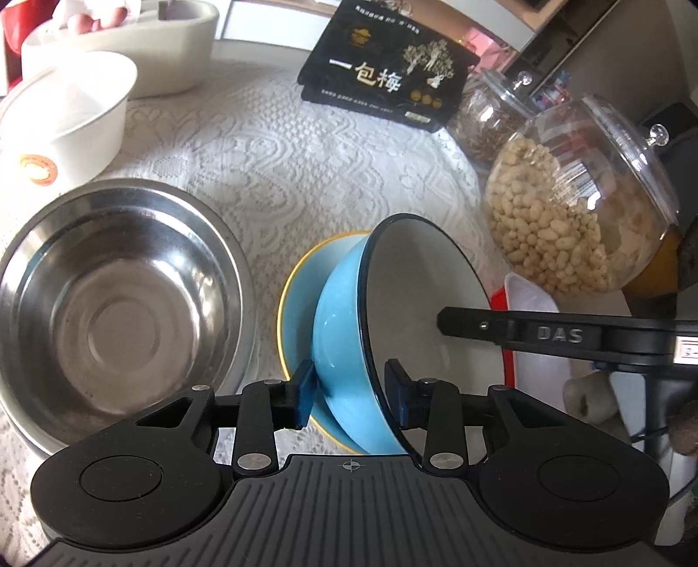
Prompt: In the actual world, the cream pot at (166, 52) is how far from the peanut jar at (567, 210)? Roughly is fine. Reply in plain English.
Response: About 0.49 m.

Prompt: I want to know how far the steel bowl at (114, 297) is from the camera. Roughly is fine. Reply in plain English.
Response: Estimated at 0.18 m.

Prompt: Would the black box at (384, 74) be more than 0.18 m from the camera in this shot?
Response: yes

